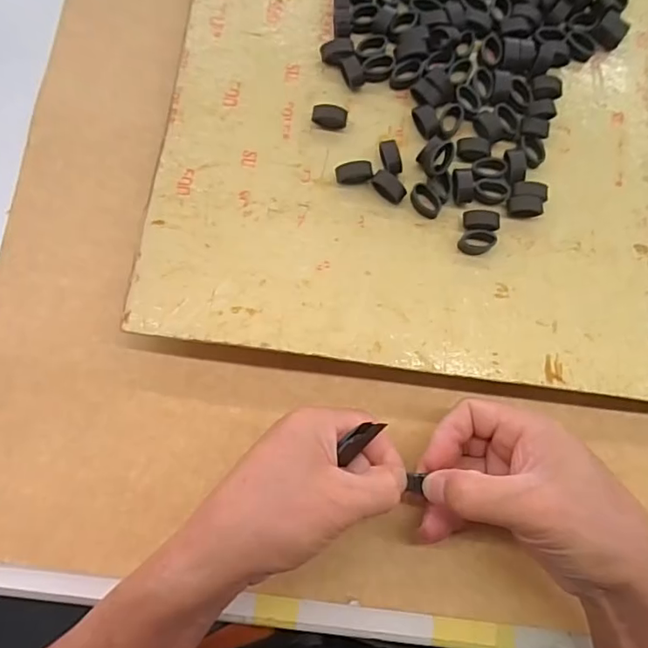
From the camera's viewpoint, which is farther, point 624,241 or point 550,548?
point 624,241

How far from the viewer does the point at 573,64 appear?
13.98 inches

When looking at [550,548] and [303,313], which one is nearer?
[550,548]

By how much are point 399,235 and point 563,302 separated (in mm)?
108

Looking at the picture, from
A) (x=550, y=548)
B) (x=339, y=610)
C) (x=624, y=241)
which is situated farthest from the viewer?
(x=624, y=241)

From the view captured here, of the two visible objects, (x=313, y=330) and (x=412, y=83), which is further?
(x=412, y=83)

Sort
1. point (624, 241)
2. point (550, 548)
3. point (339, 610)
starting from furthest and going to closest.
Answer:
point (624, 241) → point (339, 610) → point (550, 548)

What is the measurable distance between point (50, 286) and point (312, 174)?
0.177 meters

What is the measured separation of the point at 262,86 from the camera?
34.2 cm

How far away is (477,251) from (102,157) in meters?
0.247

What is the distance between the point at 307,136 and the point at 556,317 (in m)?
0.190

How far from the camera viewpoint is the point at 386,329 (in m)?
0.310

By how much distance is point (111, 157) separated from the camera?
0.344 m

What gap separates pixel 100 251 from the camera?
0.337 metres

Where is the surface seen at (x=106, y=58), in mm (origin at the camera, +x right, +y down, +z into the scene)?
(-146, -178, 355)

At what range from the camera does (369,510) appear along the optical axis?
0.249m

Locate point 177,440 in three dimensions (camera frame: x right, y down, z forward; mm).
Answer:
(-87, 69, 314)

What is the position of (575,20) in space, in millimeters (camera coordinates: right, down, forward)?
(168, -203, 355)

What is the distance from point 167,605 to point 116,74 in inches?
12.69

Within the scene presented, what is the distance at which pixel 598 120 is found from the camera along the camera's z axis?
35.1cm

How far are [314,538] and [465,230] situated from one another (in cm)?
19.7

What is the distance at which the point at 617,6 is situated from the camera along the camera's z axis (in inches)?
13.98

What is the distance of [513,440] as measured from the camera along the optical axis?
27.6cm
